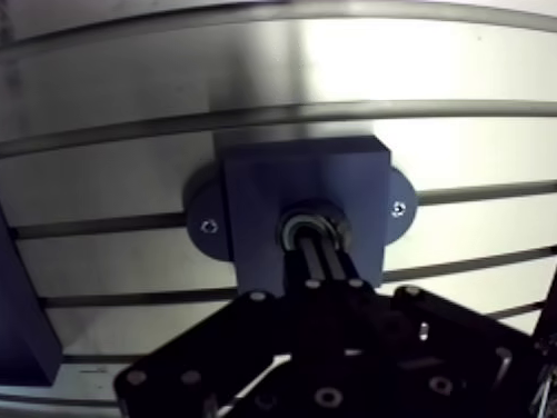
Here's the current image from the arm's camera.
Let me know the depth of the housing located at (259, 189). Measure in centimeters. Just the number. 18.6
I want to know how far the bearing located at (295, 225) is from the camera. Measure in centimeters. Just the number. 18.9
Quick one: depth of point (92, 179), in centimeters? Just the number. 20.1
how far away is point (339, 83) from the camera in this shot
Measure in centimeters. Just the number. 19.3
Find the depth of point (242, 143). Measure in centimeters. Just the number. 20.1
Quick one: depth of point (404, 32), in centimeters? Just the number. 18.5
